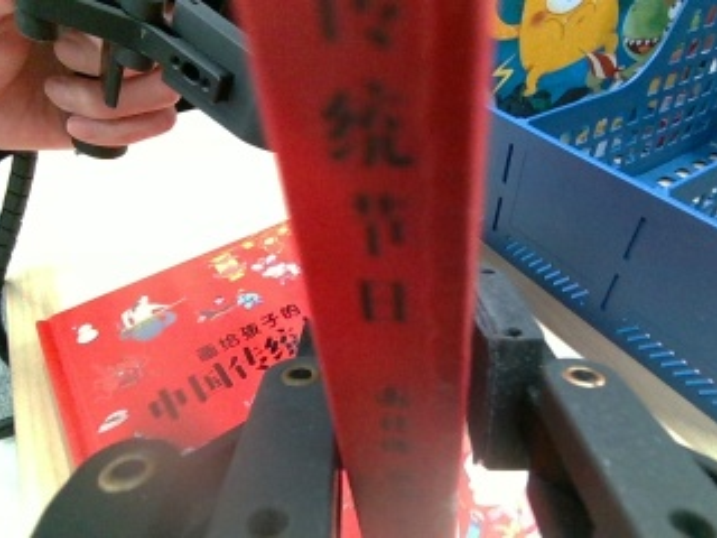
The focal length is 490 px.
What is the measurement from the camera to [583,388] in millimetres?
69

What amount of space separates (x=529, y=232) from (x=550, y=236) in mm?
14

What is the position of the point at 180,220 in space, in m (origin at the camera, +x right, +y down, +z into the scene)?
(-0.127, -0.034, 0.351)

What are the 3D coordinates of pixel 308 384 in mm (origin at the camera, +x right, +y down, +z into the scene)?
(-7, 17, 73)

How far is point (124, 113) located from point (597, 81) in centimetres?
32.3

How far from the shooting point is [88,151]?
22.7 centimetres

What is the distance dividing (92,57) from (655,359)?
28.5 cm

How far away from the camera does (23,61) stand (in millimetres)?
199

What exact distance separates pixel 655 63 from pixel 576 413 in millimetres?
320

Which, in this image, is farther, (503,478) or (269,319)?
(269,319)

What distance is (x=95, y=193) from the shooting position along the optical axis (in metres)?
0.380

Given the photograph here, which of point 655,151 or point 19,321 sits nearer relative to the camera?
point 19,321

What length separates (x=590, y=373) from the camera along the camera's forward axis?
7.3cm

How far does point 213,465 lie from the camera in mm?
65

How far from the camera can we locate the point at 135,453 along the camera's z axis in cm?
6.1

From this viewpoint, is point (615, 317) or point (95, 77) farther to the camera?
point (615, 317)

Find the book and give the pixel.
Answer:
(390,225)

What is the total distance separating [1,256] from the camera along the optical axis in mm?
298
